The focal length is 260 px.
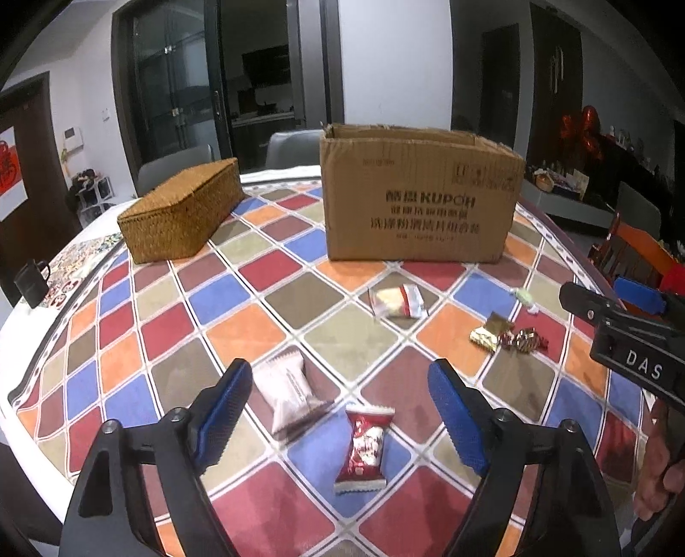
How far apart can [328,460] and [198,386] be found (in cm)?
13.2

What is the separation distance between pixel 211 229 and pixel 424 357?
0.384 meters

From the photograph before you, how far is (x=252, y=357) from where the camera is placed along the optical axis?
0.743ft

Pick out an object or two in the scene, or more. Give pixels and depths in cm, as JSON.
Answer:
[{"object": "checkered tablecloth", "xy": [162, 326], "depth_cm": 25.7}]

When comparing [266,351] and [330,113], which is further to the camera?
[330,113]

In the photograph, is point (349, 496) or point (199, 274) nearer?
point (349, 496)

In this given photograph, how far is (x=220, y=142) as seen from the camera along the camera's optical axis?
134.9cm

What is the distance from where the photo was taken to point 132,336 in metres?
0.245

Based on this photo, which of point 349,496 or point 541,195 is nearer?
point 349,496

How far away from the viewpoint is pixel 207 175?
40.0cm

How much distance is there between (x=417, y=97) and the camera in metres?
1.074

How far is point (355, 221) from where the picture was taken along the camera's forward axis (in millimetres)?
286

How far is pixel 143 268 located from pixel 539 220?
755 millimetres

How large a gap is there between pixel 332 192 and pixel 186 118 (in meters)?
1.721

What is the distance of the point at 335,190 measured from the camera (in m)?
0.261

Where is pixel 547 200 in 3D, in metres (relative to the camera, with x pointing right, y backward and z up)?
(1.790, -1.640, 0.782)

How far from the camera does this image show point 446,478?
0.138 metres

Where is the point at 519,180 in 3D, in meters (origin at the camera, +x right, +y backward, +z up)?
(0.204, -0.227, 0.125)
